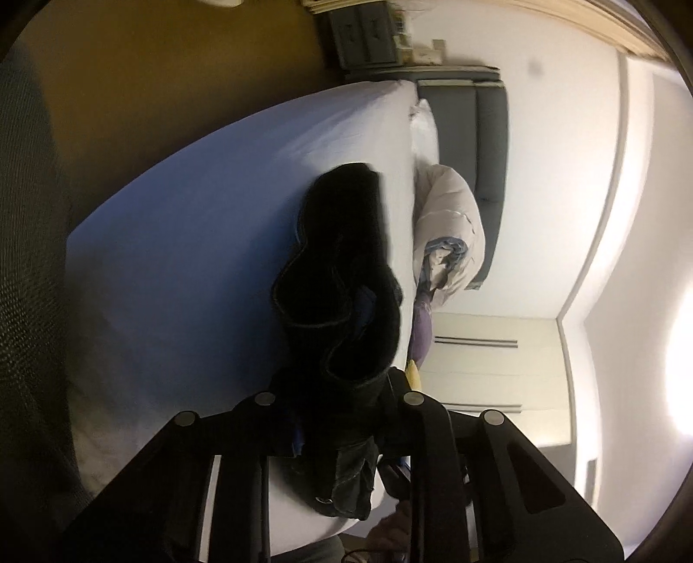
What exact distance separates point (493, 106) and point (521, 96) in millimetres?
348

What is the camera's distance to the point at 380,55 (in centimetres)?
145.4

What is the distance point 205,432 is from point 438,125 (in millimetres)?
2655

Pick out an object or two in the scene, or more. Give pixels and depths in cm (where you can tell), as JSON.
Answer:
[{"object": "white bed", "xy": [186, 243]}, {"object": "grey headboard", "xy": [490, 143], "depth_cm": 199.5}]

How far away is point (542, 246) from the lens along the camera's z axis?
2498 millimetres

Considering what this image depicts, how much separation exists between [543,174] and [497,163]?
22.55 inches

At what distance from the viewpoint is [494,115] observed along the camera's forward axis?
1.793 meters

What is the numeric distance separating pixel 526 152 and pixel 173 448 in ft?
9.741

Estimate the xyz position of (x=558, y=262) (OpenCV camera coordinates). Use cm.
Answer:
(278.5, -25.7, 254.6)

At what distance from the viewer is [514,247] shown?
263.4 cm

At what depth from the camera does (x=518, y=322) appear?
3357 mm

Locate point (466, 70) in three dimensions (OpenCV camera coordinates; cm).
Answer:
(115.4, -195.4, 165.2)

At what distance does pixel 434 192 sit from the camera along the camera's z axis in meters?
1.593

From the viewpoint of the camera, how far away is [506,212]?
7.907 feet

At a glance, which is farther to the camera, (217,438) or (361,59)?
(361,59)

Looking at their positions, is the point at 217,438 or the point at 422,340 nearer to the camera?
the point at 217,438

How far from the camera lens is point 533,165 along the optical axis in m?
1.975

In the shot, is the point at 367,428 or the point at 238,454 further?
the point at 367,428
